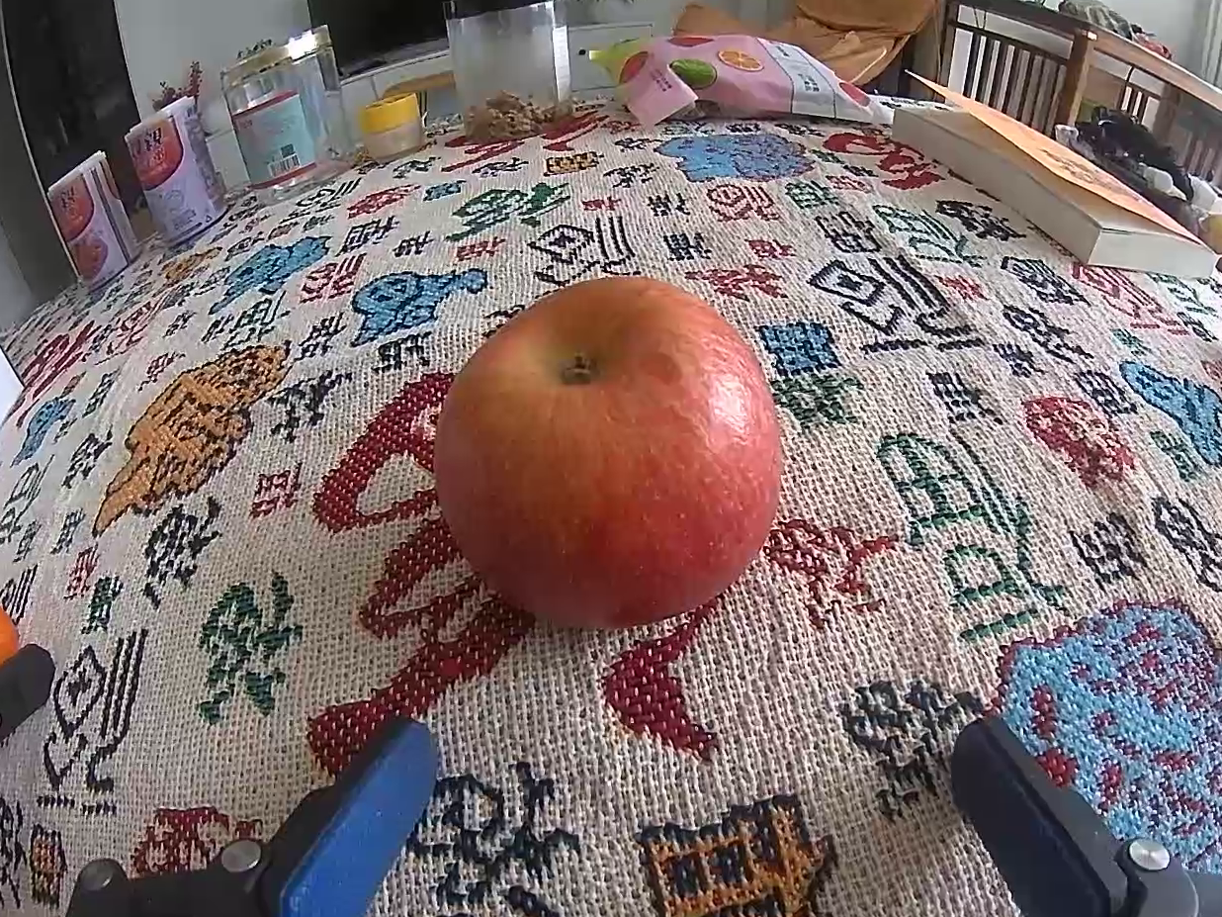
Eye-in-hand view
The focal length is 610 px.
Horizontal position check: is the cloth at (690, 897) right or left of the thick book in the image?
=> left
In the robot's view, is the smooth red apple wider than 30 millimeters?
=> yes
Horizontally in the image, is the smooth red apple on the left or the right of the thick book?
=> left
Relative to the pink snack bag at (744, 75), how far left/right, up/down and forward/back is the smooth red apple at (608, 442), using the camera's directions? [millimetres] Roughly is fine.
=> 48 millimeters left, then 299 millimeters down, then 224 millimeters back
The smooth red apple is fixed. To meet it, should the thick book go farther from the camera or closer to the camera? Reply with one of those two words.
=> closer
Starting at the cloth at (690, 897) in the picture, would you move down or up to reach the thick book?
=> up
